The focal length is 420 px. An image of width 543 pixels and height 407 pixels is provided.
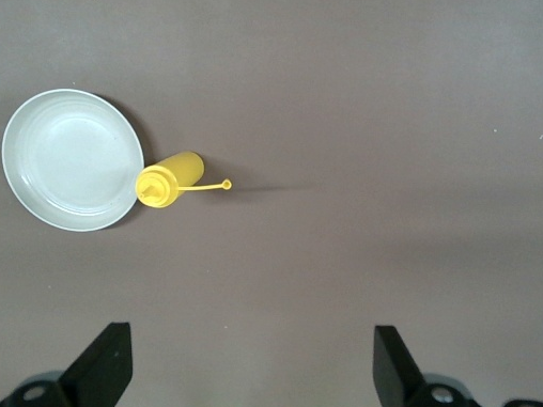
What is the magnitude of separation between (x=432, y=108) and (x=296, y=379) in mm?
464

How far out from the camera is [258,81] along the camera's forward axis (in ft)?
1.82

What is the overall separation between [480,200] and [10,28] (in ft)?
2.27

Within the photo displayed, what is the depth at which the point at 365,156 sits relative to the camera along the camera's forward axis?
57.2cm

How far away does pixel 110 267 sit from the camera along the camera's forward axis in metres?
0.64

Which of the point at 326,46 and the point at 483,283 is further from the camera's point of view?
the point at 483,283

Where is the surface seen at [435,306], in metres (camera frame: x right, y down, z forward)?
(0.248, 0.155, 0.625)

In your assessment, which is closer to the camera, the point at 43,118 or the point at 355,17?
the point at 355,17

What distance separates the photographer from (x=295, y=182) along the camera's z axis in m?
0.59

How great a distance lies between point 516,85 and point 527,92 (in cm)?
1.8

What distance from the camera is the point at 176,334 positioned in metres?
0.66

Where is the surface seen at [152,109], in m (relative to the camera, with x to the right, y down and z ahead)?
(-0.165, -0.131, 0.571)

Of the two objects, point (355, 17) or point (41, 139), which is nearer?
point (355, 17)

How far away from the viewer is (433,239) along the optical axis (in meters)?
0.60

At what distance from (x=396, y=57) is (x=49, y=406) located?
54.2cm

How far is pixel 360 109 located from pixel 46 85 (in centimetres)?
43.5

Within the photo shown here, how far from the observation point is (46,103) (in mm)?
564

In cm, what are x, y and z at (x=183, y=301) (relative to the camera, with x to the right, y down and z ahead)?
(-13.5, 15.0, 64.5)

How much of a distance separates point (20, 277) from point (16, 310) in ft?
0.19

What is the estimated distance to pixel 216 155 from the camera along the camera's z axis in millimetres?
583

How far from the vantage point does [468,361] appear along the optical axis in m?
0.65
